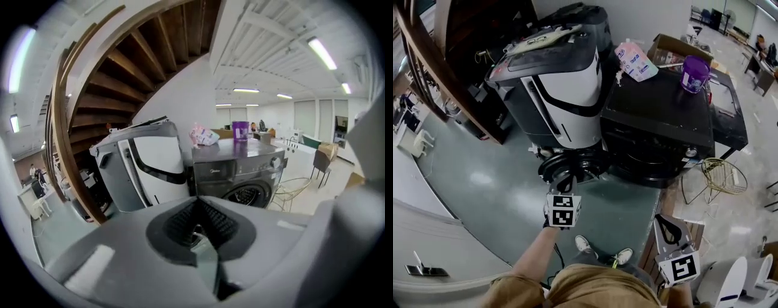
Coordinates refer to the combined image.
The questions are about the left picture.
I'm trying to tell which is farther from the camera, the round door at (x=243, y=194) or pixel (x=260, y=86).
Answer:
pixel (x=260, y=86)
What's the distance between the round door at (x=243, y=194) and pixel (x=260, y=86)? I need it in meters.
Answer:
4.505 meters
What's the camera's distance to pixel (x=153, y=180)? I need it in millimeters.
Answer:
568 millimeters
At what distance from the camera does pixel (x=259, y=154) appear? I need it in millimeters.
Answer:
426 millimeters
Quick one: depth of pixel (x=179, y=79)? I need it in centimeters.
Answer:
141.1 centimeters
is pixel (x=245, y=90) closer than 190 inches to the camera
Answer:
yes
